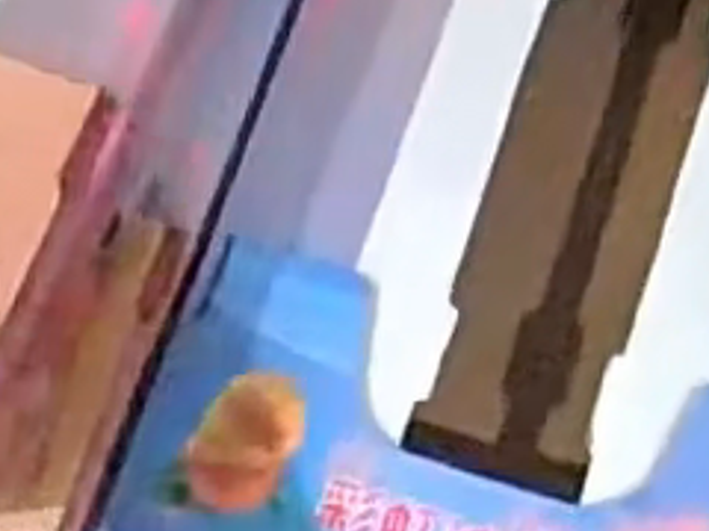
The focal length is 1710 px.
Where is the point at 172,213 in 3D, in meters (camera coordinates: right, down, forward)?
(-0.067, -0.019, 0.653)

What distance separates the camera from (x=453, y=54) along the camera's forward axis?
67.6 cm

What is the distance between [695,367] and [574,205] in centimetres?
12.9

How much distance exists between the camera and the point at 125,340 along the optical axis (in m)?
0.65

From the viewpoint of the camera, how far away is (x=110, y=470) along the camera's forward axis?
0.64 metres

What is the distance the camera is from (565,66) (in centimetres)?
74.2

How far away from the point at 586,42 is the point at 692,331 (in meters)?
0.16

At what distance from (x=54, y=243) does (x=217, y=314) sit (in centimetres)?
9.9

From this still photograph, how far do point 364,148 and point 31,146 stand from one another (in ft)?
0.50

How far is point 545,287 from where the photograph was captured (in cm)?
73.4

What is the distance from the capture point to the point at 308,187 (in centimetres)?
66.3

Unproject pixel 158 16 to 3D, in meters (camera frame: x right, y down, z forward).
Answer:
(-0.065, -0.083, 0.582)

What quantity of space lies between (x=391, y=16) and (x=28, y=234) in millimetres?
196

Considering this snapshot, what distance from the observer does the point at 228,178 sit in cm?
66.3

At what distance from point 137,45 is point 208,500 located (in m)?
0.16

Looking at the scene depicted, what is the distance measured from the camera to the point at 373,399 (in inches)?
25.09

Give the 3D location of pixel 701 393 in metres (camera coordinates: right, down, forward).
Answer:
(0.129, 0.048, 0.631)

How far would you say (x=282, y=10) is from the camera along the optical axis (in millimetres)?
683
